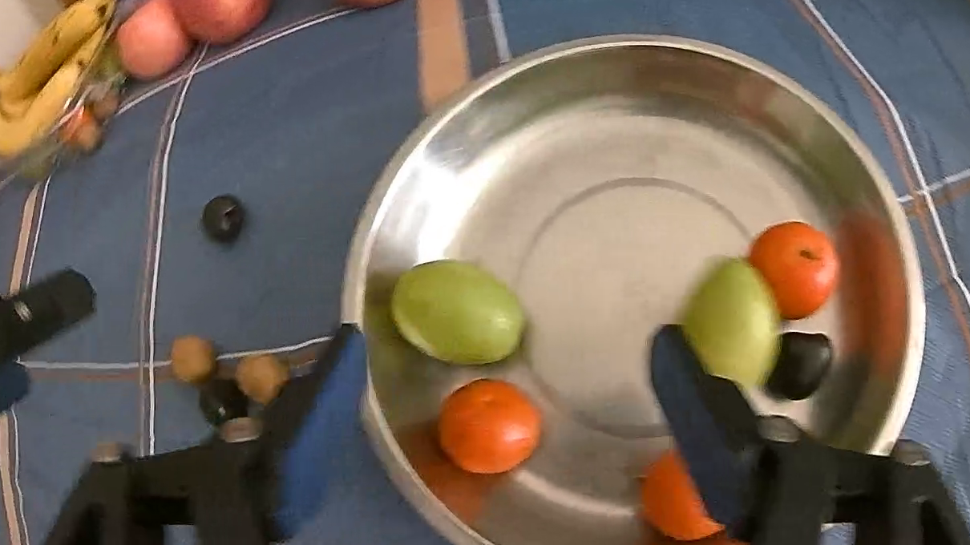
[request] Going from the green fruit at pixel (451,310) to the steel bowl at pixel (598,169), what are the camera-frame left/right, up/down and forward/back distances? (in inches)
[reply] right by 2.4 inches; up by 2.1 inches; forward by 2.0 inches
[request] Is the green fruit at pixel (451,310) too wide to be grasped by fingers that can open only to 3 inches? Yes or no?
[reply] no
